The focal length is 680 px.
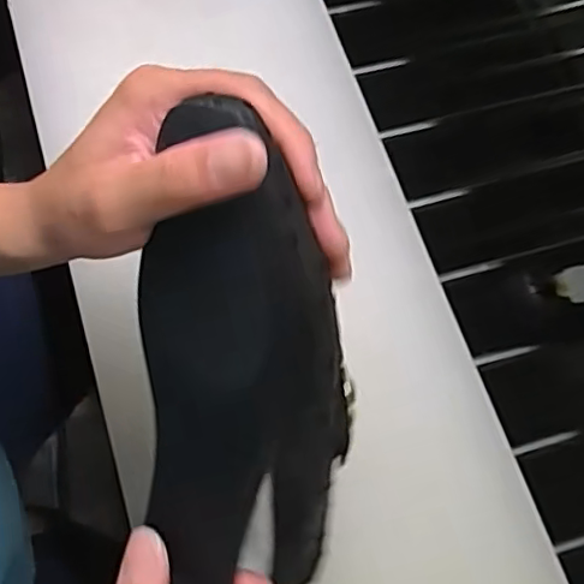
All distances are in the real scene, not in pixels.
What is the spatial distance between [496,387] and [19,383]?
1.326 ft

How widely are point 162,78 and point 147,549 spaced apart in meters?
0.195

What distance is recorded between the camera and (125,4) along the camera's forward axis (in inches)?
19.43

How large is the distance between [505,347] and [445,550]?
0.508 feet

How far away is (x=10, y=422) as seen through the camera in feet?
1.997

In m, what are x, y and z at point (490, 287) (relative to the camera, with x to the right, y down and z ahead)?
(0.144, -0.009, 0.545)

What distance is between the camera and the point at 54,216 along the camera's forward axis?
28.2 centimetres

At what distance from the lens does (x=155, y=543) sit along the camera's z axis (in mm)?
288

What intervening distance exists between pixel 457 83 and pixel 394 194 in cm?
12.4

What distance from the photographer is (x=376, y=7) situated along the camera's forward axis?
59.8 cm

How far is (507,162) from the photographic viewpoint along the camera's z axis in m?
0.590

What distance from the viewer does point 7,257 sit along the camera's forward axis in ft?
1.030

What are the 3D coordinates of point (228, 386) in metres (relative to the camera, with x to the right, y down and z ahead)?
(-0.029, 0.037, 0.288)

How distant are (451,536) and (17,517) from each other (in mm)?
273

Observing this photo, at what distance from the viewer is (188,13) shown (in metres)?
0.500

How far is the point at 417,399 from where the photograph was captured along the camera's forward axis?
1.655 ft

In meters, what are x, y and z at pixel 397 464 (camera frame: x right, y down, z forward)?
(0.063, 0.107, 0.478)
